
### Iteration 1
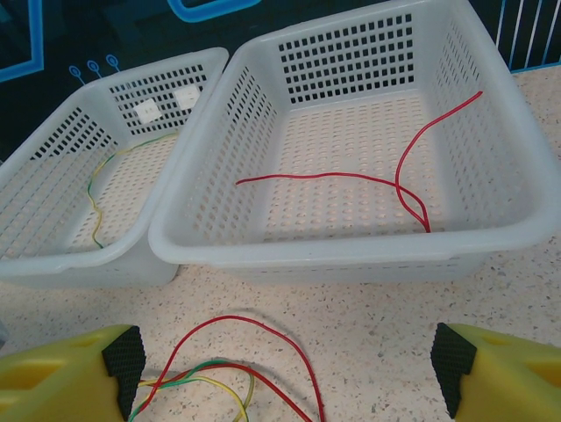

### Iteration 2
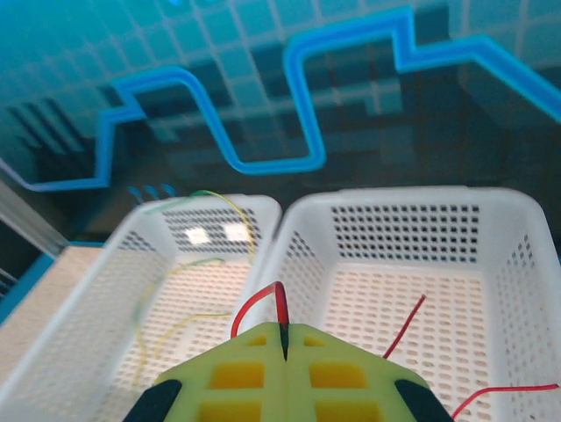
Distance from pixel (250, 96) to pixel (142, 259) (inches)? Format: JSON {"result_in": 12.6}
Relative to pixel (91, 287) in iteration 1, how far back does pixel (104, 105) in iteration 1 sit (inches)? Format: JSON {"result_in": 6.5}
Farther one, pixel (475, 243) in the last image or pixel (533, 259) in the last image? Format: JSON {"result": "pixel (475, 243) in the last image"}
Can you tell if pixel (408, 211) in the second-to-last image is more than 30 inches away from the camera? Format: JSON {"result": false}
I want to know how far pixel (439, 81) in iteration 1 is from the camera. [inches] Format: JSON {"result_in": 15.1}
